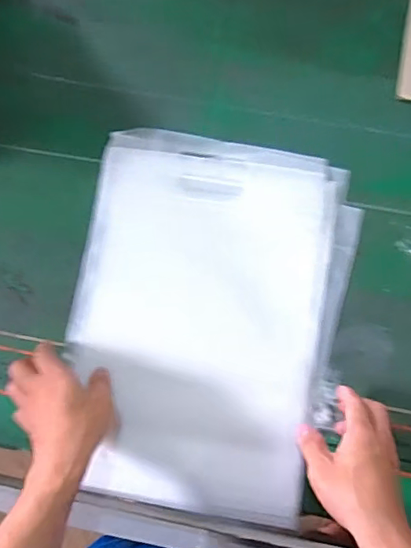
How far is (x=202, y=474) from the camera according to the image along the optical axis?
543mm

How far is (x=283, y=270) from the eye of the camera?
590mm

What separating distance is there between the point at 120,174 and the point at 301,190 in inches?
7.90

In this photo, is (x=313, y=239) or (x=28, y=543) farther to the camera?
(x=313, y=239)

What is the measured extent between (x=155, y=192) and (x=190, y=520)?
353 mm

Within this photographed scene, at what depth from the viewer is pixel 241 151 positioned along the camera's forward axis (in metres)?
0.62

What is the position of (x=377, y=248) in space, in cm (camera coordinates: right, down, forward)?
(19.0, -2.6, 59.5)

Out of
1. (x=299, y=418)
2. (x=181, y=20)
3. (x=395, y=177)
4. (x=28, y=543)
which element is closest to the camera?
(x=28, y=543)

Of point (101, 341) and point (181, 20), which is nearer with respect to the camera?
point (101, 341)

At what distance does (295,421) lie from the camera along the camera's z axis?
0.55 metres

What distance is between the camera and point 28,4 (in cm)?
69.9

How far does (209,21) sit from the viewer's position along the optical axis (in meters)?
0.68

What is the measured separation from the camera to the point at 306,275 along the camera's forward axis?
1.922 feet

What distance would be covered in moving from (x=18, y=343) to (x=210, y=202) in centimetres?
26.2

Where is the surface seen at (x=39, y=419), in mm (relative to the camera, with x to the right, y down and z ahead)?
(-150, 133, 478)

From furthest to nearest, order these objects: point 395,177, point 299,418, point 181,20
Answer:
point 181,20
point 395,177
point 299,418

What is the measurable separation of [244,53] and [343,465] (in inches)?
18.85

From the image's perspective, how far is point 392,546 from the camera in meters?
0.39

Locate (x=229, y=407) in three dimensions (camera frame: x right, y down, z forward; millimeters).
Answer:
(26, 145, 567)

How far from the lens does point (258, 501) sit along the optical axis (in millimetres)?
526

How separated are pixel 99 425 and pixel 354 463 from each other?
229 millimetres

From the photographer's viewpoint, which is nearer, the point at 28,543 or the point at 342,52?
the point at 28,543

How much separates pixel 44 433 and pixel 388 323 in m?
0.37
